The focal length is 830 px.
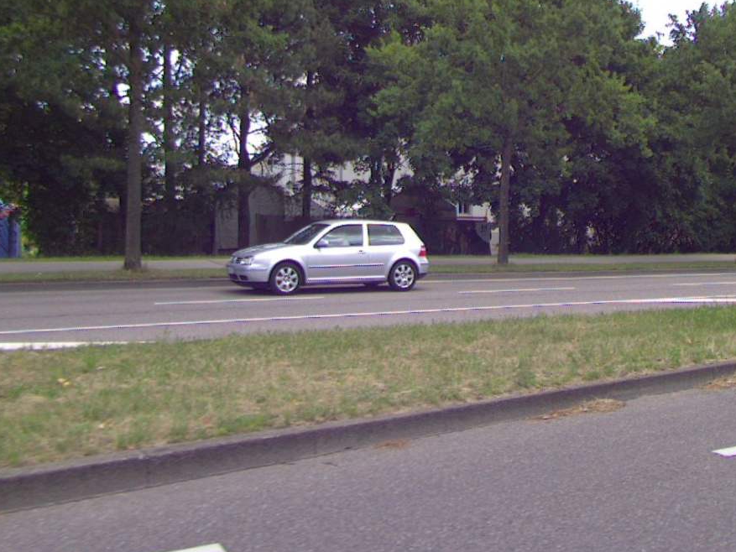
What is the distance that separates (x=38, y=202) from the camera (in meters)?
29.1

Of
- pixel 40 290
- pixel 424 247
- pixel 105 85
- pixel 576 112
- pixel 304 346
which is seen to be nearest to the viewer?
pixel 304 346

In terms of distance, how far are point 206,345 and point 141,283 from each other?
29.6 ft

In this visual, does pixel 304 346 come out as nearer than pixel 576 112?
Yes

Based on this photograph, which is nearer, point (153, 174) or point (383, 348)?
point (383, 348)

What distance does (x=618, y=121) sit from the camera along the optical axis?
1078 inches

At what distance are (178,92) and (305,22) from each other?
510cm

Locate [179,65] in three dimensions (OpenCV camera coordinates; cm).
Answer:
(-649, -702, 2864)

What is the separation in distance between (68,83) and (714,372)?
22.7 meters

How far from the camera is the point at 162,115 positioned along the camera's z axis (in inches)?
1271

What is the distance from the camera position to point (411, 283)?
16.0m

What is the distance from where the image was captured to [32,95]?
25742 millimetres

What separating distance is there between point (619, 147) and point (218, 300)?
23.7 metres

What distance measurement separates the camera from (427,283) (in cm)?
1596

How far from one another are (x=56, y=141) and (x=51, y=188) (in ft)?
11.1

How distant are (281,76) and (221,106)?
2.36m

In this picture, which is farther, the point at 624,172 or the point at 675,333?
the point at 624,172

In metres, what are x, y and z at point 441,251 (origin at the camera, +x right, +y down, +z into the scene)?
(1.55, -0.52, 17.45)

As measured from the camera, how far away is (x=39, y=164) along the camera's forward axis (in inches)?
1143

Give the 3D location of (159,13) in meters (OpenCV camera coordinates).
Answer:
(-4.94, -5.98, 19.61)

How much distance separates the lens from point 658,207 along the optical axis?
37.8 meters

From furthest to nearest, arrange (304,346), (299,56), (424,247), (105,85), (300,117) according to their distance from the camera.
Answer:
(300,117) > (299,56) > (105,85) > (424,247) > (304,346)

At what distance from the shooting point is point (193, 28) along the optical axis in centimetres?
2023
